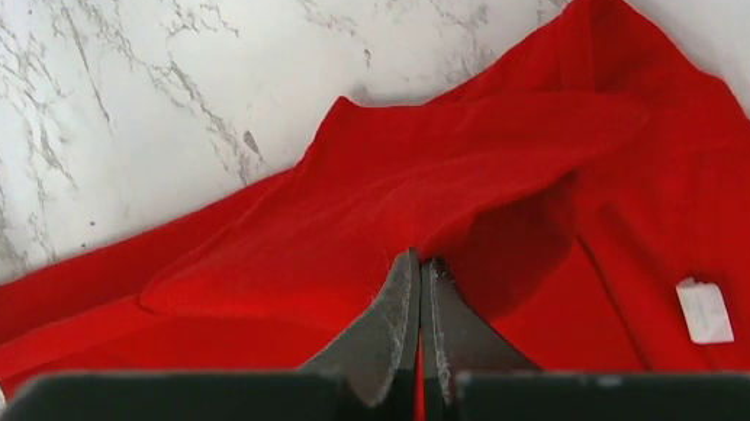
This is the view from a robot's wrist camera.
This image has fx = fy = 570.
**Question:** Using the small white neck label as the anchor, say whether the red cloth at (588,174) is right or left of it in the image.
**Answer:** left

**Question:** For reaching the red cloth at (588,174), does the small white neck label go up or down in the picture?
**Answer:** up

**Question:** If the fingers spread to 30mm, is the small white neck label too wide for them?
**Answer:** no

